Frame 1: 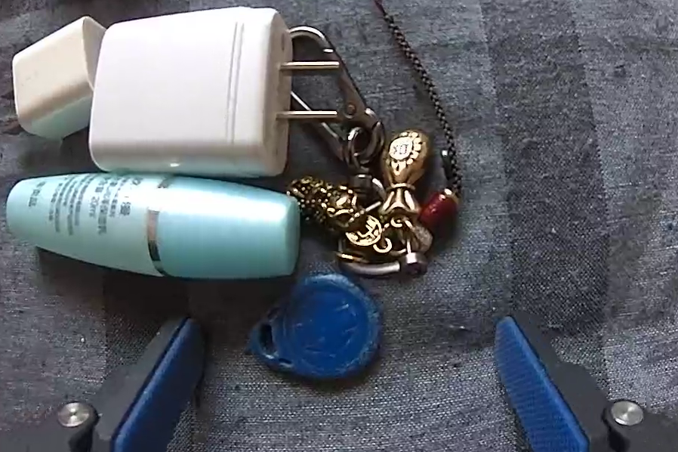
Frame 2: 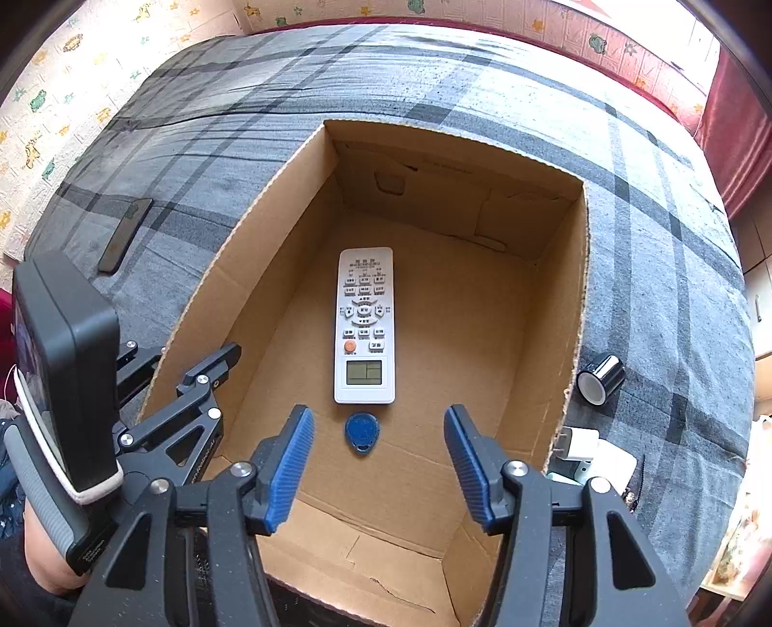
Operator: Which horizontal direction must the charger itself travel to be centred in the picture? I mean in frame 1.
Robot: right
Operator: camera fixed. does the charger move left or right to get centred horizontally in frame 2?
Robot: left
